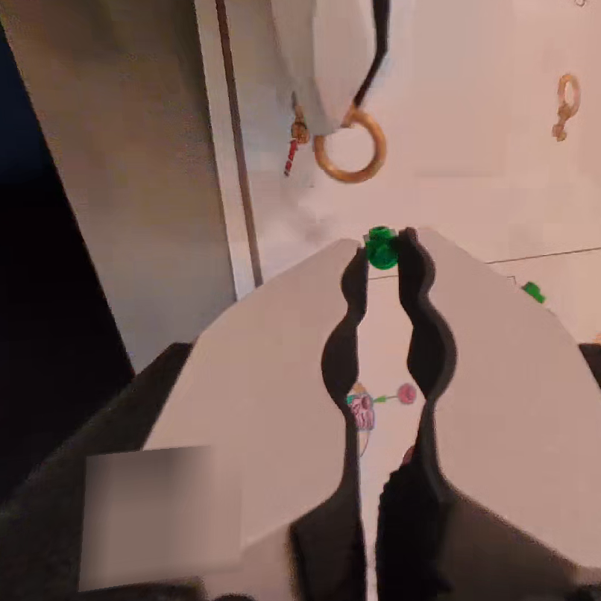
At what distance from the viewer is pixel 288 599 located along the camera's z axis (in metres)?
0.072

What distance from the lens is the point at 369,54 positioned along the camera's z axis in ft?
0.433

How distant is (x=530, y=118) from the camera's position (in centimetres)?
18.5

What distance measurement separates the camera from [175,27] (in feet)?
0.555

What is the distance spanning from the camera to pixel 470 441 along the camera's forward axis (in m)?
0.075

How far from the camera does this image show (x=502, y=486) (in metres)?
0.069
